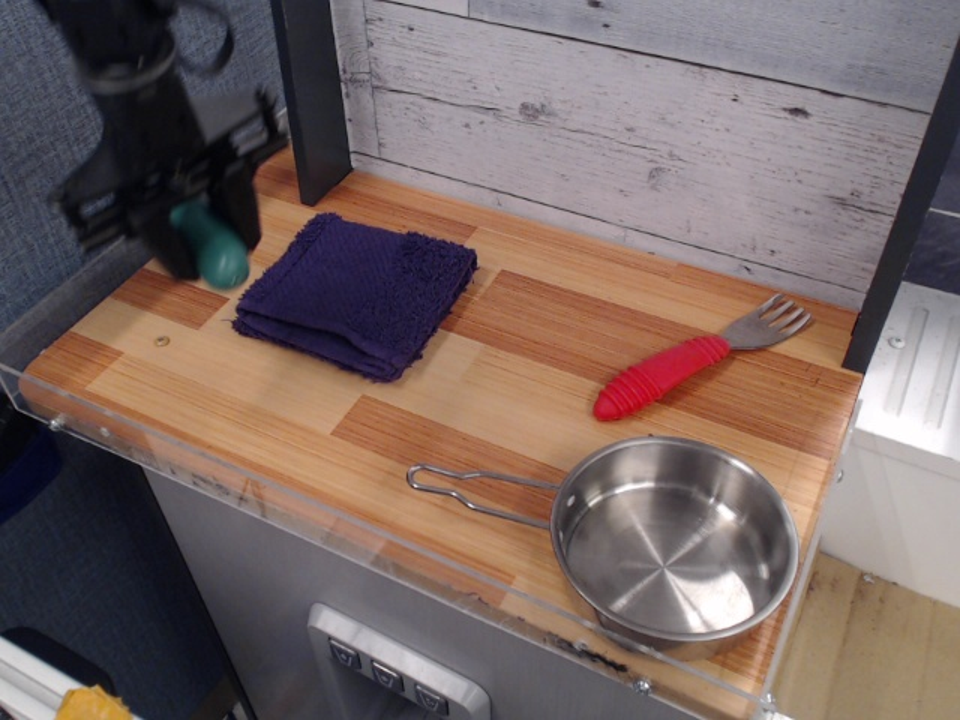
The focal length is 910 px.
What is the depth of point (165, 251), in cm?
39.9
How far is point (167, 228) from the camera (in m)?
0.391
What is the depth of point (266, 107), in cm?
39.1
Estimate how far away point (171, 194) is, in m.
0.393
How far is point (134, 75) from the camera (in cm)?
33.5
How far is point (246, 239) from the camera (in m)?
0.425
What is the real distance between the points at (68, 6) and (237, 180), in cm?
10.1
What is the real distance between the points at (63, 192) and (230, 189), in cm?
6.7
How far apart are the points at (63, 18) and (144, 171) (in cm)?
6.8
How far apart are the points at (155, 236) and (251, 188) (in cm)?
4.6
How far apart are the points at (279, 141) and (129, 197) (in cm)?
7.0
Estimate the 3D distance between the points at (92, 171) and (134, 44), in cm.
6.8
